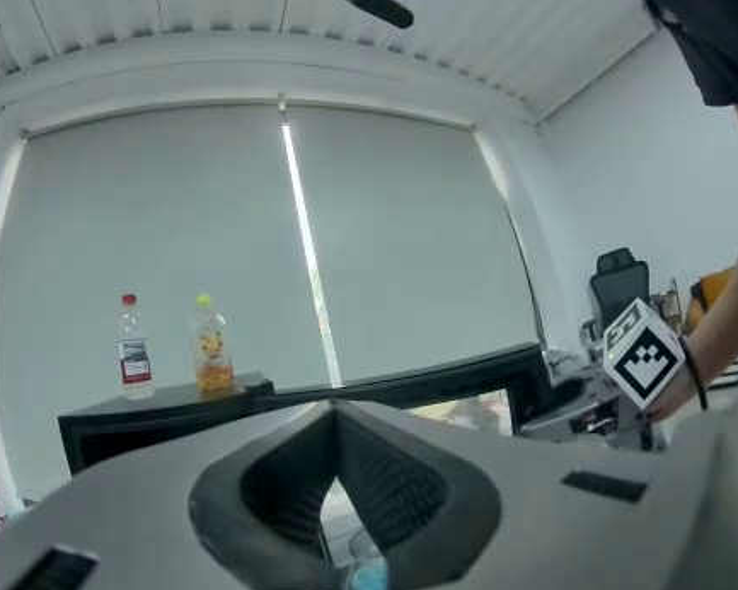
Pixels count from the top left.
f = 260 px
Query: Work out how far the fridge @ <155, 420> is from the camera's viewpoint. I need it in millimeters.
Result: 305 mm.
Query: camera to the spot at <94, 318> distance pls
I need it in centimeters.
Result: 75.8 cm.
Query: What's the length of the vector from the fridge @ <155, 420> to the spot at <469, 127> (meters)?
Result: 2.749 m.
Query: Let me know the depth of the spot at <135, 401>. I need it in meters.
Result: 0.368 m.
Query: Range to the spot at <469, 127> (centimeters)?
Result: 204.0 cm.
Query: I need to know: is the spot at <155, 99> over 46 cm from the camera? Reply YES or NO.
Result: YES.
